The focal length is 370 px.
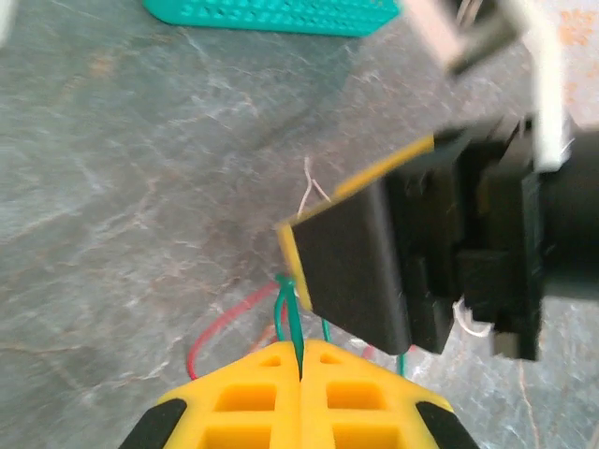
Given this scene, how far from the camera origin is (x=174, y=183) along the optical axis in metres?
0.193

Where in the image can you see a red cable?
[224, 318]

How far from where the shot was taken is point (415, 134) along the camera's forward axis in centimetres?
31.0

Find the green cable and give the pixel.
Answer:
(294, 318)

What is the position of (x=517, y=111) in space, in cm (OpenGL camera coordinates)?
(25.5, 13.1, -41.9)

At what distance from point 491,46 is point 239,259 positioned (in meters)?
0.143

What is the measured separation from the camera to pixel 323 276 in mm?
127

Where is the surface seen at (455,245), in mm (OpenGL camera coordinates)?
(44, -6, -102)

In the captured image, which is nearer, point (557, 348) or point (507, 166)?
point (507, 166)

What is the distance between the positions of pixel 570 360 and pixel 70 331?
0.358 m

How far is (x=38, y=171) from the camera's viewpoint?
0.165 metres

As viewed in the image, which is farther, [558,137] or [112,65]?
[112,65]

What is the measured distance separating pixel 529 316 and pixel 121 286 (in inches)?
6.10

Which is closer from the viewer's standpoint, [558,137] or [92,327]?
[558,137]

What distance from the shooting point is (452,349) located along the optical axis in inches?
9.55

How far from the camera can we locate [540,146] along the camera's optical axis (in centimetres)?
10.1

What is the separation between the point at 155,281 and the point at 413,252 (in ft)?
0.390

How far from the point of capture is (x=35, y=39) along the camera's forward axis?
0.185 m

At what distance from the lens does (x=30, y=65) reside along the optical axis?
7.08 inches
